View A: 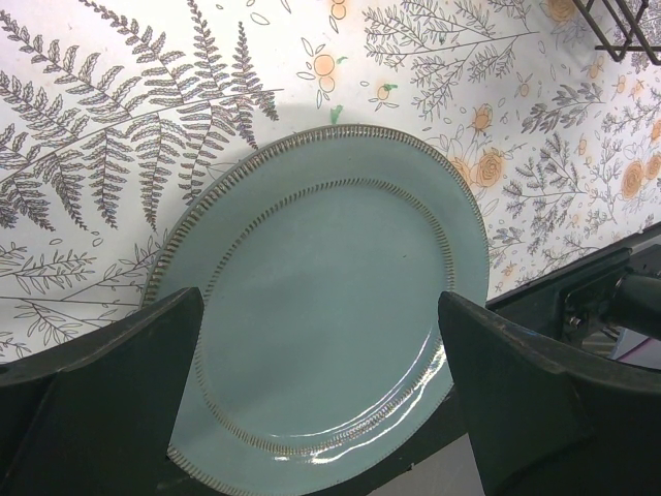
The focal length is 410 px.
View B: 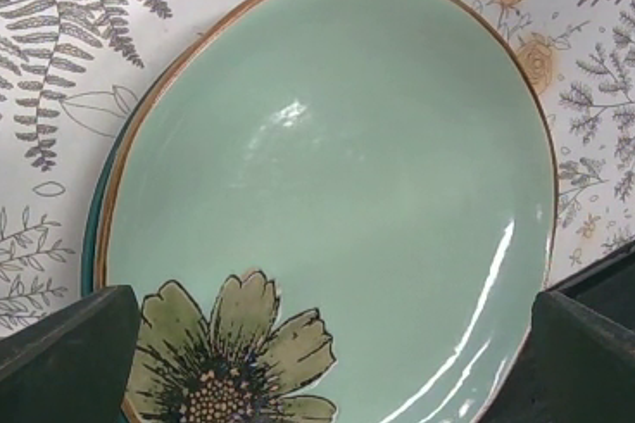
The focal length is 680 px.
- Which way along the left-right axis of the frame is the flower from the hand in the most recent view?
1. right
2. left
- 2
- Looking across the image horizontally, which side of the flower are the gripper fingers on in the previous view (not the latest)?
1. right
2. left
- 2
